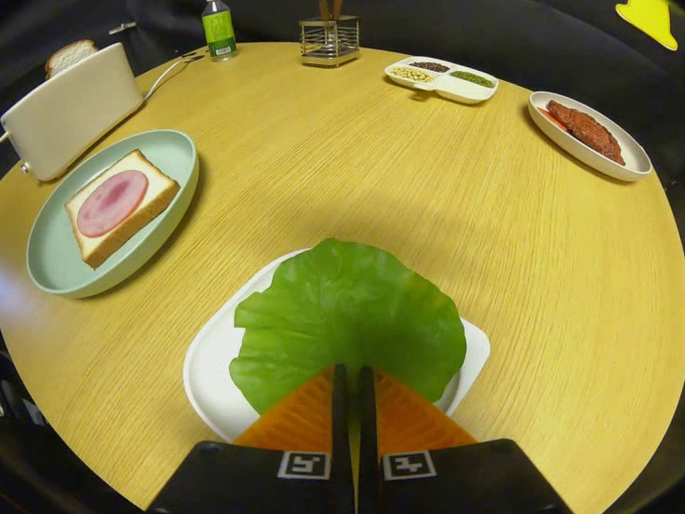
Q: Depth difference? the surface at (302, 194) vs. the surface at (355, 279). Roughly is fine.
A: 8cm.
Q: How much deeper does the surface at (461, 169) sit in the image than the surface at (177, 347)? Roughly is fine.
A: 7cm.
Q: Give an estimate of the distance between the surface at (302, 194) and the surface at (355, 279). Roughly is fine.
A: 12cm.
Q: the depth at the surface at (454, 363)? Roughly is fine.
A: 15cm.
